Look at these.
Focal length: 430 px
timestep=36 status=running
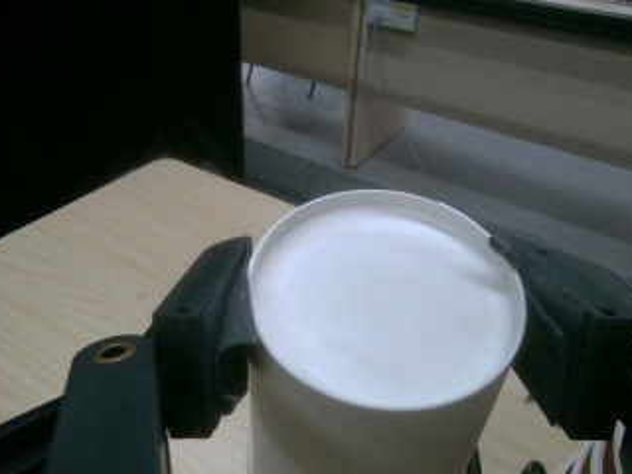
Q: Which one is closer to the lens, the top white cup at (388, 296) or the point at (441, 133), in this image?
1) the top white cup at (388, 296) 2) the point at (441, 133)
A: 1)
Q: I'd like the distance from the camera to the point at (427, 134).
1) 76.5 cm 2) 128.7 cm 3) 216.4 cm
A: 3)
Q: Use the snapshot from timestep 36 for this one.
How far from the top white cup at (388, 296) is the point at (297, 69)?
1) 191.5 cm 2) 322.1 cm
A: 1)
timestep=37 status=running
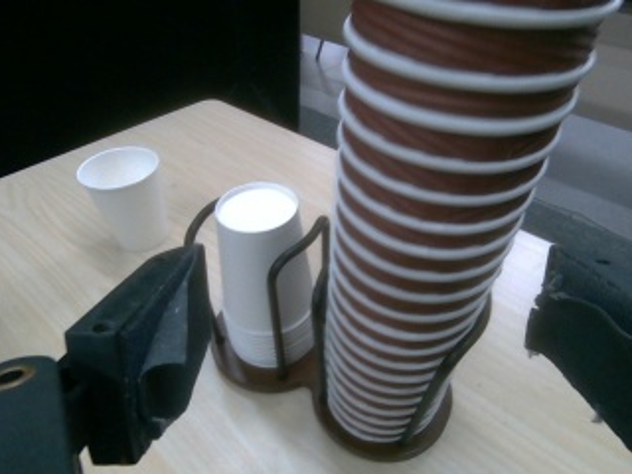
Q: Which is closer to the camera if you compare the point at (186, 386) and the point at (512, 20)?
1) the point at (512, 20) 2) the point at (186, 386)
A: 2)
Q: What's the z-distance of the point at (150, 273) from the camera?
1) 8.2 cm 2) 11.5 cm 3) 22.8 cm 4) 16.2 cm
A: 1)
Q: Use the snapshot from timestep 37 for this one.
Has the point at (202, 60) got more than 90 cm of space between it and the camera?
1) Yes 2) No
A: 1)
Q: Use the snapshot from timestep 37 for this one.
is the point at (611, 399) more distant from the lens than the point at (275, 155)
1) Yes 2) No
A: 2)
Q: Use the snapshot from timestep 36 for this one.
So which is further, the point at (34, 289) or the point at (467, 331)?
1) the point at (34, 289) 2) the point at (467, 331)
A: 1)
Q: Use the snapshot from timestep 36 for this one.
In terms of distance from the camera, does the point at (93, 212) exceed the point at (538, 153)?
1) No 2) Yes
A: 1)
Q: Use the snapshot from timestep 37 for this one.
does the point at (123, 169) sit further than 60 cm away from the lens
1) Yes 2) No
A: 2)
